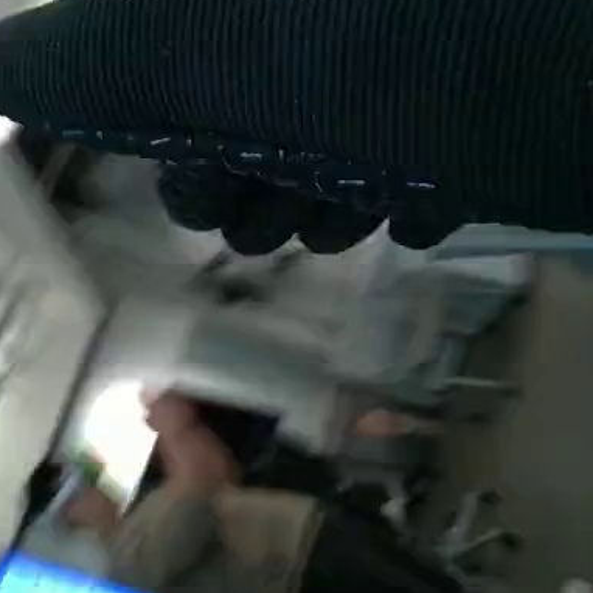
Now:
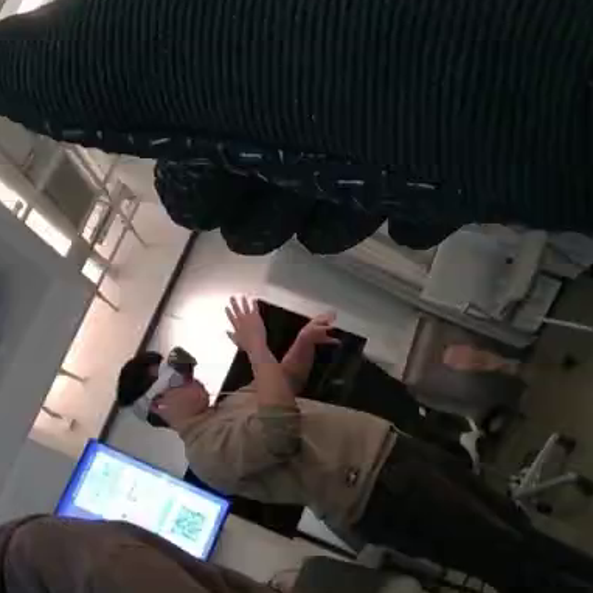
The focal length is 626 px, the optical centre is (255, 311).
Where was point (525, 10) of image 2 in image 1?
on the gripper
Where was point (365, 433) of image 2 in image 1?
[290, 515]
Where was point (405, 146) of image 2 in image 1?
on the gripper
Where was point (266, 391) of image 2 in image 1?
[183, 487]
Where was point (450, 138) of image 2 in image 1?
on the gripper
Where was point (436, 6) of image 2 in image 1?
on the gripper
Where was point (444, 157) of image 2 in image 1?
on the gripper
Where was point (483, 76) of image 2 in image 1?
on the gripper
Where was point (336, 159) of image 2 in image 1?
on the gripper
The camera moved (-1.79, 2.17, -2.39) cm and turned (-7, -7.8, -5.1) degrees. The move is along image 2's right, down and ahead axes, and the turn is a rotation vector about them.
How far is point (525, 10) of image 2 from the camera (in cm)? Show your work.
In image 1: it moves with the camera, so can't triangulate
Estimated depth ≈ 6.4 cm
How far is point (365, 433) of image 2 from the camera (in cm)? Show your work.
In image 1: (290, 515)
Lens distortion: small
Corrected for the turn = (290, 515) rotated by (7, 7.8, 5.1) degrees = (359, 442)
Shift in y = 442 - 433 = 9 px, too small to triangulate
Estimated depth ≈ 136.5 cm
